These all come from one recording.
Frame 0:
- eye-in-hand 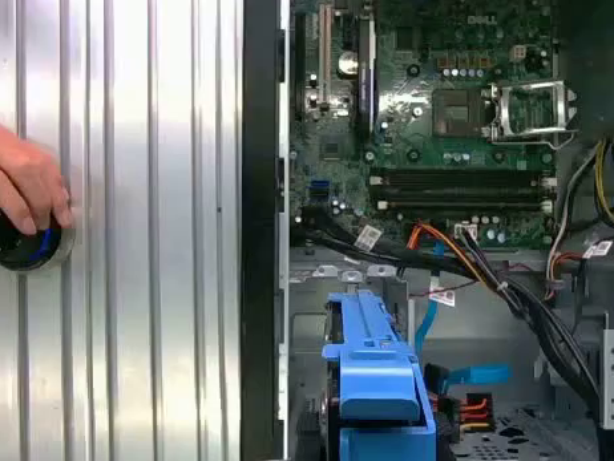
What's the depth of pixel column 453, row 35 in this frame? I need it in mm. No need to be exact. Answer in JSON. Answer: {"estimate_mm": 465}
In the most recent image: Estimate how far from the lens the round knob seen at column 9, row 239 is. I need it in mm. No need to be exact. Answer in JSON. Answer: {"estimate_mm": 442}
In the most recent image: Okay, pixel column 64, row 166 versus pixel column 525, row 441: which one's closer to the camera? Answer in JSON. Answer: {"estimate": "pixel column 525, row 441"}
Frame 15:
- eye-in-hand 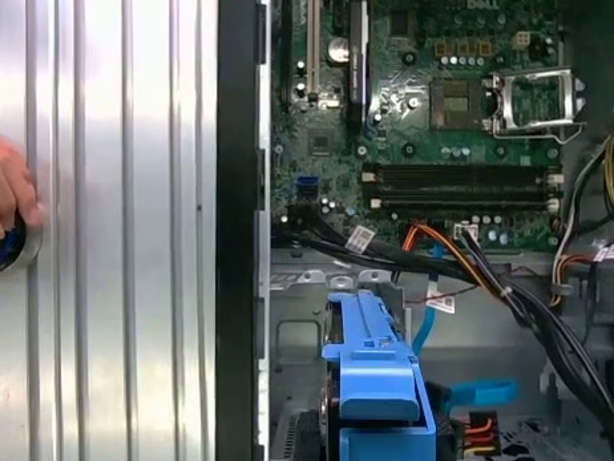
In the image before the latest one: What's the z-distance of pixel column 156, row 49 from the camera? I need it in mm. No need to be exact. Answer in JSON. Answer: {"estimate_mm": 491}
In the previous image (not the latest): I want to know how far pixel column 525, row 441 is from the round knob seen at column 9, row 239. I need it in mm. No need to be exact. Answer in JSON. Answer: {"estimate_mm": 445}
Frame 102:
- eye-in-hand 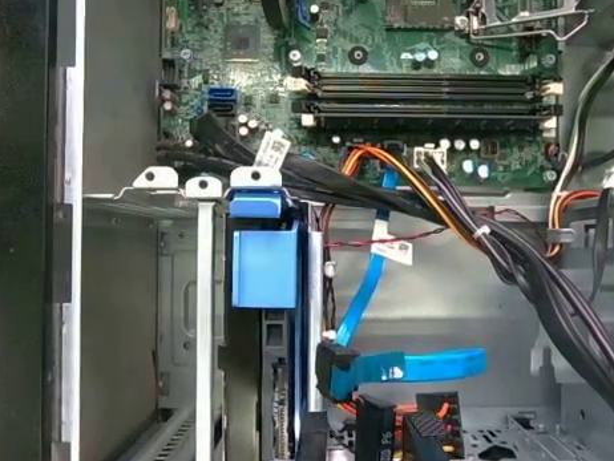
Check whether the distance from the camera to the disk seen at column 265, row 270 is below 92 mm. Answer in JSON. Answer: {"estimate": false}
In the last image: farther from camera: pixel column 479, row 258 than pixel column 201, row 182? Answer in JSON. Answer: {"estimate": true}
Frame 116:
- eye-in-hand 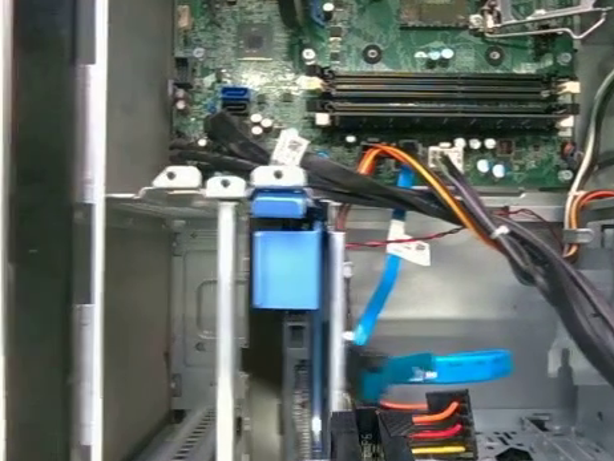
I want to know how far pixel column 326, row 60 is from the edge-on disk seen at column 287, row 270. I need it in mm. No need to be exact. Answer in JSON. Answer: {"estimate_mm": 188}
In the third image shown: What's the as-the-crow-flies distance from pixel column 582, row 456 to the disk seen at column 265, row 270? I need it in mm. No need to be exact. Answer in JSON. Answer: {"estimate_mm": 217}
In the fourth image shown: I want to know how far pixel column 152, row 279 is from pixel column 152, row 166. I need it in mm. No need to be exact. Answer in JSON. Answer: {"estimate_mm": 65}
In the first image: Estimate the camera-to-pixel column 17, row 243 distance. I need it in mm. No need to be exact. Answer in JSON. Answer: {"estimate_mm": 442}
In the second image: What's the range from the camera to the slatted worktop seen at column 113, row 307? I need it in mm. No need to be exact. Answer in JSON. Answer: {"estimate_mm": 450}
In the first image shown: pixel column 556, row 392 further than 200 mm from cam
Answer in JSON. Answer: {"estimate": true}
